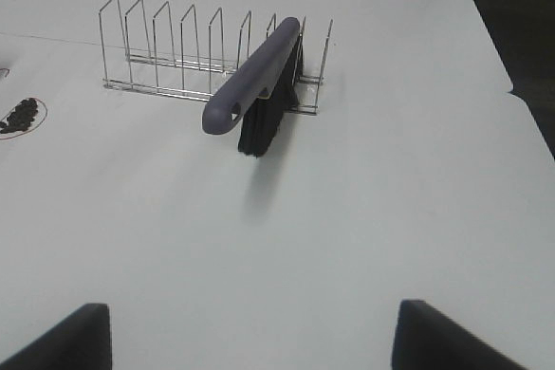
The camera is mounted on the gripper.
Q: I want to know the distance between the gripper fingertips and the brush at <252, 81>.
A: Distance from the fingertips to the brush at <252, 81>: 36.6 cm.
